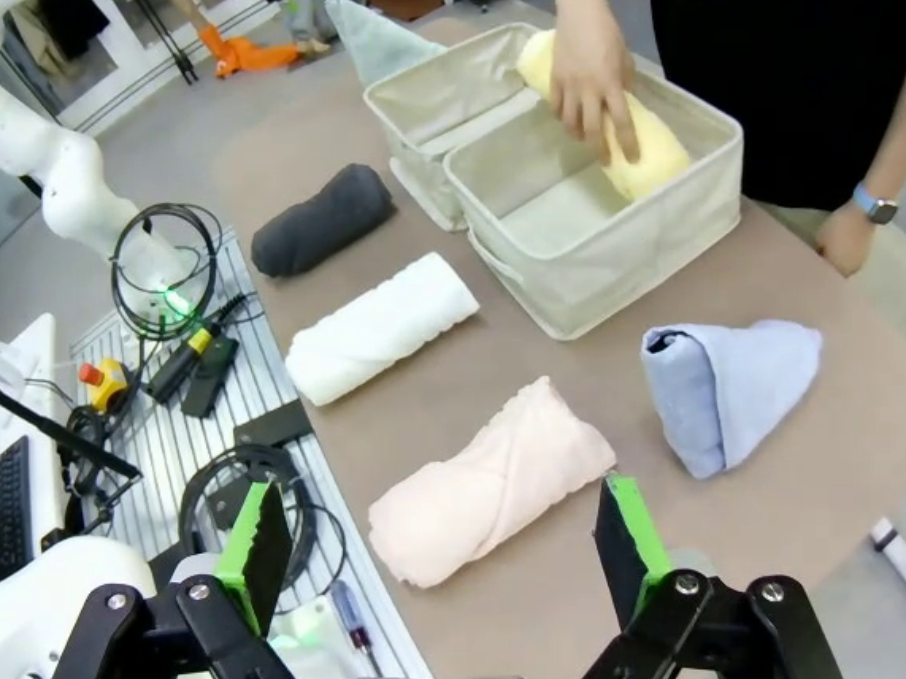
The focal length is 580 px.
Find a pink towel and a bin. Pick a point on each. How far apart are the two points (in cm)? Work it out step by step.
Pink towel: pixel (495, 476), depth ≈ 47.1 cm
Bin: pixel (606, 246), depth ≈ 52.4 cm
Difference in the image plane ≈ 22.8 cm
Depth difference = 52.4 − 47.1 = 5.3 cm
Distance = √(difference in the image plane² + depth difference²) = √(22.8² + 5.3²) = 23.4 cm
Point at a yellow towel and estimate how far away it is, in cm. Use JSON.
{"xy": [646, 159], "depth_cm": 56.5}
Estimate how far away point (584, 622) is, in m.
0.453
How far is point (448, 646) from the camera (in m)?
0.474
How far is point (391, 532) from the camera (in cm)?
46.7
